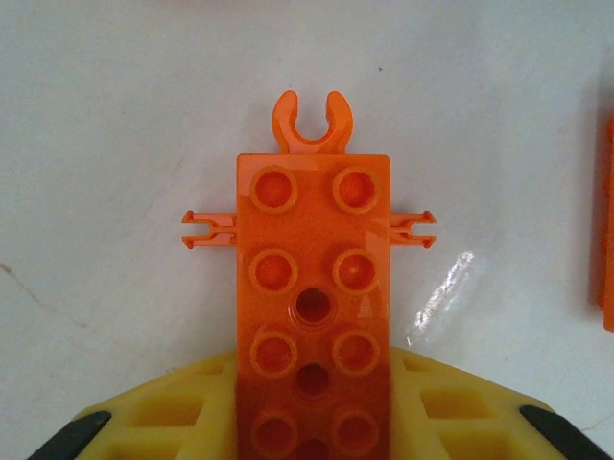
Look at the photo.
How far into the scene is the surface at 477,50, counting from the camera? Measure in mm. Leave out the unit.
102
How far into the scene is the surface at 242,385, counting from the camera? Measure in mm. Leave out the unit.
75
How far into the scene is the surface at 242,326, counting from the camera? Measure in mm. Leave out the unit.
75
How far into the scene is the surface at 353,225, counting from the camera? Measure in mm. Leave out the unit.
76
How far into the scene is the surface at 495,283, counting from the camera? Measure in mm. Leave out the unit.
102
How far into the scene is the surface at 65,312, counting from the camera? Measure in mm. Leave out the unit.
94
